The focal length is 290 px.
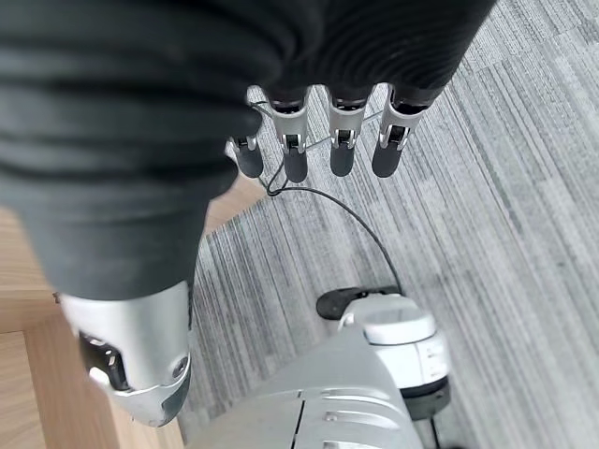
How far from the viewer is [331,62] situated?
7.2 cm

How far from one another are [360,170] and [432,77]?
1.894ft

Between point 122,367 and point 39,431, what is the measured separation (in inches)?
37.17

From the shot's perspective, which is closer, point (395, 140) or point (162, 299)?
point (162, 299)

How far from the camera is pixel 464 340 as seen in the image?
55.0 cm

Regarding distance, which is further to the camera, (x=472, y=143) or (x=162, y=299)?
(x=472, y=143)

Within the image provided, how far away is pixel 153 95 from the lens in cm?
4.6

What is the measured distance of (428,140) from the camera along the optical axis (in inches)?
23.71

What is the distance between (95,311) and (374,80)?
3.64 inches

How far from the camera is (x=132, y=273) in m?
0.063

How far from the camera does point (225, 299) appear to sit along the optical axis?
709 mm

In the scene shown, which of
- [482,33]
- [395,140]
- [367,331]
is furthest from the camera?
[482,33]

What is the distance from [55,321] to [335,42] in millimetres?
914

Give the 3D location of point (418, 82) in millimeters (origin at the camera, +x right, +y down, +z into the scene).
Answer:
(39, -46, 86)

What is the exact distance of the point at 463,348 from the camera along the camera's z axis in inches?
21.60

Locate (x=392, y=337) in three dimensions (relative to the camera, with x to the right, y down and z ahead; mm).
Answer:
(102, 92, 276)

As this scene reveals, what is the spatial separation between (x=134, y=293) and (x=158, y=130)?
3.7 centimetres

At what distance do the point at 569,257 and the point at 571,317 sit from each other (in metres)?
0.104

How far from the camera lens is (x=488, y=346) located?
53.8cm

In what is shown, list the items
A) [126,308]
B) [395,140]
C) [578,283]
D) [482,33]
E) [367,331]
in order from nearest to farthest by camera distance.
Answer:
[126,308] → [395,140] → [367,331] → [578,283] → [482,33]

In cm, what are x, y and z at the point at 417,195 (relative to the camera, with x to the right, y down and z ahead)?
(27.2, -8.7, 59.8)

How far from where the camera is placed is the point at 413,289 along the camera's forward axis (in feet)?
1.919

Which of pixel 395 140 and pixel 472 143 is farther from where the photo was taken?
pixel 472 143
